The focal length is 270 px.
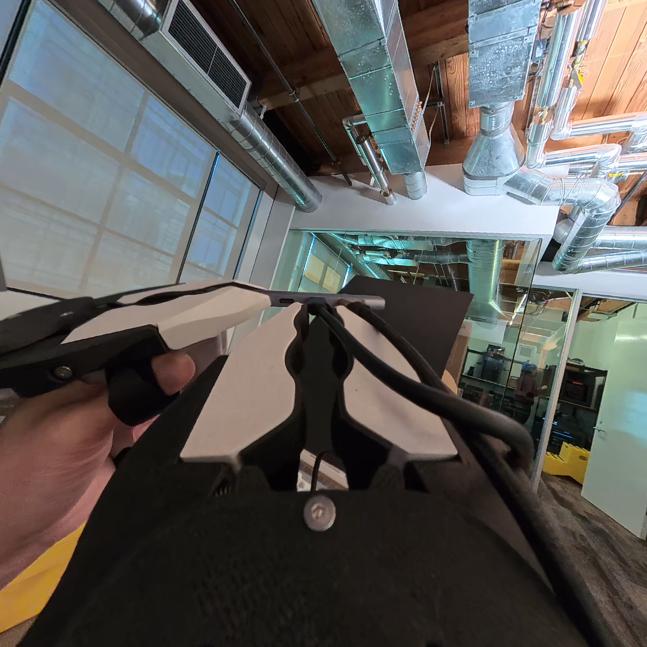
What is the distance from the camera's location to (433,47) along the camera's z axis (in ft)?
6.083

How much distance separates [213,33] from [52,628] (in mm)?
2987

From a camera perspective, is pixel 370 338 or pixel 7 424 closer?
pixel 370 338

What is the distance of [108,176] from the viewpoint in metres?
2.400

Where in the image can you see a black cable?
(402, 378)

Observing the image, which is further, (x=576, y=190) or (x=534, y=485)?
(x=534, y=485)

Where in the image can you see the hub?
(325,301)

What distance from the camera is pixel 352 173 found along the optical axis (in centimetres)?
348.6

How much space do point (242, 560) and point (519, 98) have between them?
2.538 meters

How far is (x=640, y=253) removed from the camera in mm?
2585

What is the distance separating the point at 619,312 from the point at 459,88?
395.5cm

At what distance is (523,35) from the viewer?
4.618 ft

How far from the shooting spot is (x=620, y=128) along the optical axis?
75.80 inches

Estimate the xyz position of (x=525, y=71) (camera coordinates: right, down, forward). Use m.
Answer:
(1.158, -1.446, 1.556)

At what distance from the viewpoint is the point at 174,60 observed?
1921 millimetres

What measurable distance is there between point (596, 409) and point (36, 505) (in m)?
6.278

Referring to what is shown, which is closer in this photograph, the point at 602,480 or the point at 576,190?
the point at 576,190

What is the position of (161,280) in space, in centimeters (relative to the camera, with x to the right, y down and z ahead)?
(-175.3, -46.3, 294.5)

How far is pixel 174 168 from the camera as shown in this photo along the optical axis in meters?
2.833
